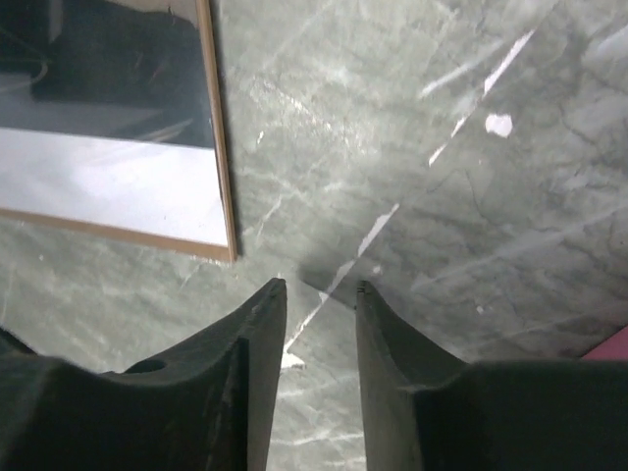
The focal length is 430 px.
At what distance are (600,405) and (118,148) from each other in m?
0.172

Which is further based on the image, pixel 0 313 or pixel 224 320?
pixel 0 313

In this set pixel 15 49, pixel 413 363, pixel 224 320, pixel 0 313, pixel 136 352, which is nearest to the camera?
pixel 413 363

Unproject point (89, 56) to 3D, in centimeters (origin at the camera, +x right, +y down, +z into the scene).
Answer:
(-7.7, -6.2, 14.9)

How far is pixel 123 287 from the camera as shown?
0.204m

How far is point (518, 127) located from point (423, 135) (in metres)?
0.025

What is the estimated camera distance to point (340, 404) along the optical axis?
0.184 metres

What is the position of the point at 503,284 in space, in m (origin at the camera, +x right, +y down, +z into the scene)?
(0.060, 0.015, 0.131)

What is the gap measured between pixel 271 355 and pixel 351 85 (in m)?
0.078

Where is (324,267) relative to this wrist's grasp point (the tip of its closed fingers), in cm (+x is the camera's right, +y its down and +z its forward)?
(0.2, -0.6, 0.5)

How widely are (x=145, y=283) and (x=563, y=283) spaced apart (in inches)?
6.60

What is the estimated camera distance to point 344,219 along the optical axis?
14.2 centimetres

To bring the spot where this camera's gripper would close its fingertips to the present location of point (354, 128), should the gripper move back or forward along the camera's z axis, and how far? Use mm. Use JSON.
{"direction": "back", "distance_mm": 22}

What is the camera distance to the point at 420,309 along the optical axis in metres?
0.147

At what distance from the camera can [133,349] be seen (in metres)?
0.224

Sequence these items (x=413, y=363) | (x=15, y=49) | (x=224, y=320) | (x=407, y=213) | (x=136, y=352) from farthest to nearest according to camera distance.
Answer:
(x=136, y=352), (x=15, y=49), (x=407, y=213), (x=224, y=320), (x=413, y=363)

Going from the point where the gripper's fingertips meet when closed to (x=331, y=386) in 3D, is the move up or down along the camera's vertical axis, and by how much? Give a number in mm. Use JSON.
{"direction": "down", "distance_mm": 46}

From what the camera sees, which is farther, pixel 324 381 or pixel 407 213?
pixel 324 381

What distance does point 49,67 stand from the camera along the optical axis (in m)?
0.157

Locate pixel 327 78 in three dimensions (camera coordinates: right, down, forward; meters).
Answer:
(0.004, -0.046, 0.124)

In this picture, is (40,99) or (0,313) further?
(0,313)

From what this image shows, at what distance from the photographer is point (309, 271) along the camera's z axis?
0.158 meters

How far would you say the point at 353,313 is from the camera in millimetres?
159

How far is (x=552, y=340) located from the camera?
133mm

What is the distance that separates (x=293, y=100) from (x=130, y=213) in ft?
0.297

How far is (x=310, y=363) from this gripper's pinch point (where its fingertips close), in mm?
47

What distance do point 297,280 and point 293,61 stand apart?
0.077 metres
